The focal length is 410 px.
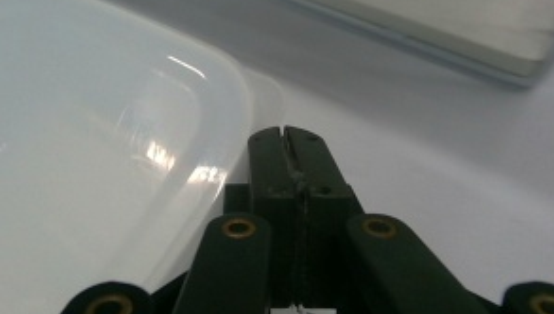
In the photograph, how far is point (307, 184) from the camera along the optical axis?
0.084 metres

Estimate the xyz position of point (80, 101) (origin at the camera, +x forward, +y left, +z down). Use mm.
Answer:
(187, 93, -26)

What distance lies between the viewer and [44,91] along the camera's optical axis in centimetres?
19.0

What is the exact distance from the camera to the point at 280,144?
0.113 m

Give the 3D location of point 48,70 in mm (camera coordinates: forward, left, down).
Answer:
(194, 113, -43)

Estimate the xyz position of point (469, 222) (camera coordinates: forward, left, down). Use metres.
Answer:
(0.154, -0.069, 0.023)

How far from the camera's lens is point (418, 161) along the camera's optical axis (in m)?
0.167

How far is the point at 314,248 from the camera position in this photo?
8.0cm

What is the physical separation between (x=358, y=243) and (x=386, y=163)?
103mm

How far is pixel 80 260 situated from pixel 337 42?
14.8 cm

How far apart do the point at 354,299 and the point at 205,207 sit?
0.099 metres

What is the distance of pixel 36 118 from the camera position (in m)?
0.185

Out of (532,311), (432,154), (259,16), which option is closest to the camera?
(532,311)

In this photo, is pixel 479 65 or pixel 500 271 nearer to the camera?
pixel 500 271

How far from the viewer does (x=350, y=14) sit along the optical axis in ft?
0.638

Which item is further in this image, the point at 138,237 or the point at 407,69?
the point at 407,69

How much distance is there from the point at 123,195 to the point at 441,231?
0.125 m

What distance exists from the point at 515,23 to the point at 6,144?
228mm

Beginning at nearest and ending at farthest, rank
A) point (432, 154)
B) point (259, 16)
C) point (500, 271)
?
point (500, 271), point (432, 154), point (259, 16)

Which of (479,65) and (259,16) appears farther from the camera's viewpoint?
(259,16)

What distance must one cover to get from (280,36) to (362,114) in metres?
0.058

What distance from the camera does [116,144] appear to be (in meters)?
0.178

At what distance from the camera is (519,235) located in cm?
15.1
